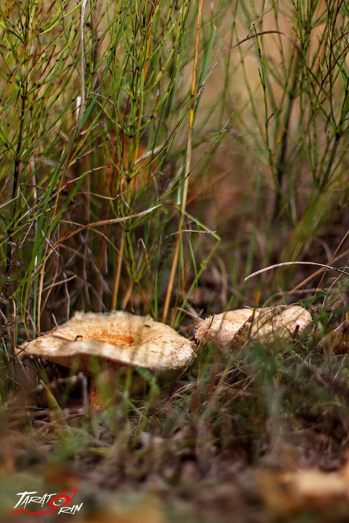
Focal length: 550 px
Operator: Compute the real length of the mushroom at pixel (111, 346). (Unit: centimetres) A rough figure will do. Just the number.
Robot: 9
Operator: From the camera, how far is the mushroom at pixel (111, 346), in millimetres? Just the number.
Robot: 264
